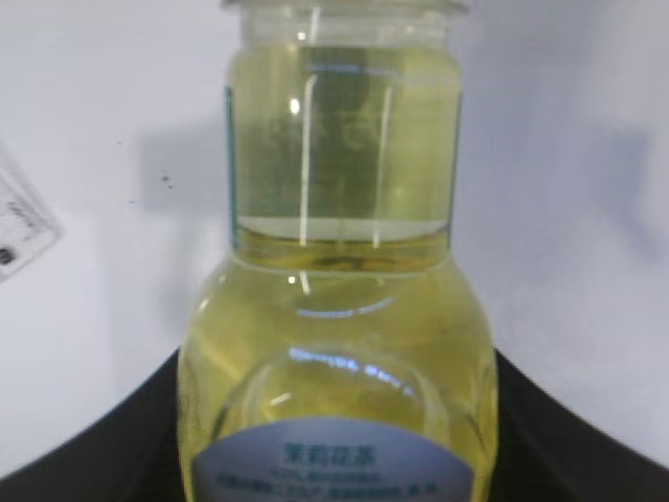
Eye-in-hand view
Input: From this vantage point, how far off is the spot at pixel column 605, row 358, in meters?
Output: 0.180 m
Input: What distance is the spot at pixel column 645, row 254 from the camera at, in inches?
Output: 6.7 in
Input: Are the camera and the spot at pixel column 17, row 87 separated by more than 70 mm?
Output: yes
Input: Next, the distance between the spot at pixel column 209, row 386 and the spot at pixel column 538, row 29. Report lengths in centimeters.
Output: 13.4 cm
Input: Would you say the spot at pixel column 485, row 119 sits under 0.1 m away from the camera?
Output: no
